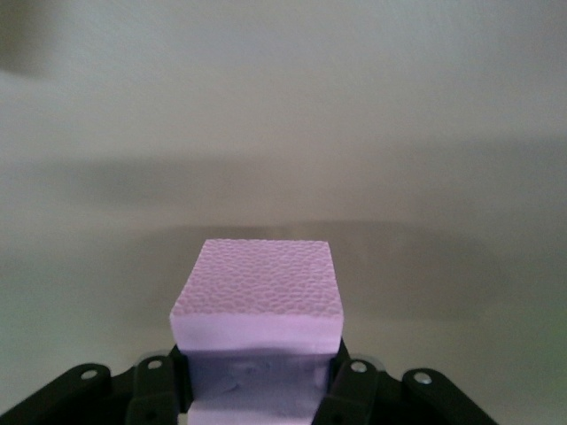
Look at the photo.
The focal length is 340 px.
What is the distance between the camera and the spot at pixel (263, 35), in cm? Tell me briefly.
Relative to the camera, the spot at pixel (263, 35) sits at a depth of 19.3 centimetres.
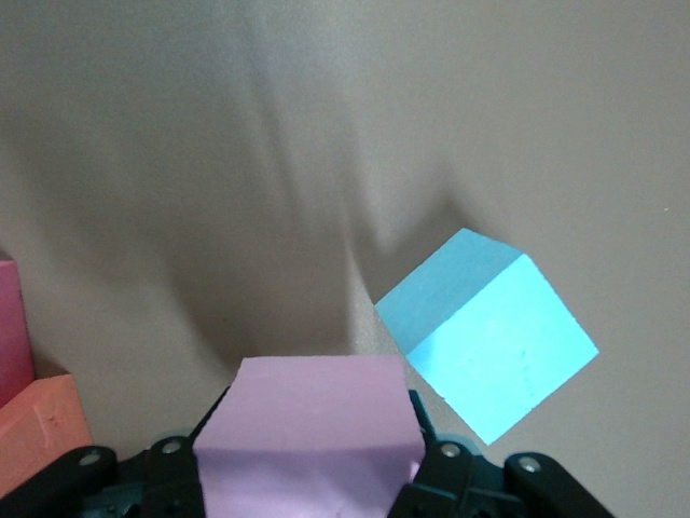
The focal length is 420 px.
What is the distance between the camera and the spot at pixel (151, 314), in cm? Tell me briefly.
Relative to the camera, the spot at pixel (151, 314) sits at a depth of 20.2 centimetres.
